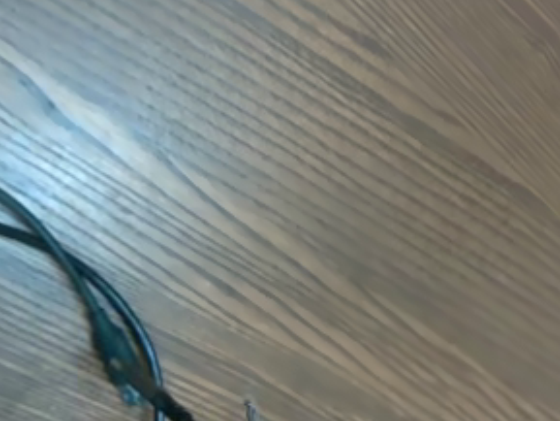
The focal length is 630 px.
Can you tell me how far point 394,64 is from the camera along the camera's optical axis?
1.197 feet

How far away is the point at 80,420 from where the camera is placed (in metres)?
0.275

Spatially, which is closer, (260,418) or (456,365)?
(260,418)

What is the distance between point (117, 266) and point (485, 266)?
9.61 inches

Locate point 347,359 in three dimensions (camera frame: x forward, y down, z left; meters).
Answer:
(0.353, 0.085, -0.038)

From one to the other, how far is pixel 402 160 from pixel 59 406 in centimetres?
22.7

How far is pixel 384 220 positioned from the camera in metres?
0.365

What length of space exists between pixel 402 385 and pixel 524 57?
22.7 centimetres

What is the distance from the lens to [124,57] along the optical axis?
0.283m

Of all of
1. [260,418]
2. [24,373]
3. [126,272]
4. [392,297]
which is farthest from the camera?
[392,297]

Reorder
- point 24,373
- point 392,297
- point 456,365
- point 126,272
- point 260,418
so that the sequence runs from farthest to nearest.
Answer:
point 456,365, point 392,297, point 260,418, point 126,272, point 24,373

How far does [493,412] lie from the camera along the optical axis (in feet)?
1.378

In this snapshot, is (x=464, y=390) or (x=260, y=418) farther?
(x=464, y=390)

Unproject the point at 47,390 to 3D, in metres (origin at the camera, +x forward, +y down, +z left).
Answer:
(0.268, 0.079, 0.102)

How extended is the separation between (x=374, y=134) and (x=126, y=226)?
15.1 cm

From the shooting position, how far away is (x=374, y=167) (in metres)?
0.360

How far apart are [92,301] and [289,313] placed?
0.352ft

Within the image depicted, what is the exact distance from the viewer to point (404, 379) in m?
0.376

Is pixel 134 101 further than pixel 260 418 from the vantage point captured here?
No

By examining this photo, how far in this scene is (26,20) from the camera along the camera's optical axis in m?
0.262

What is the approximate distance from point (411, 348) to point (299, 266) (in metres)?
0.099

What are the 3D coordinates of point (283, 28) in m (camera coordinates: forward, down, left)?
(0.326, -0.091, -0.002)

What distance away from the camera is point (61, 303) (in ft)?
0.888
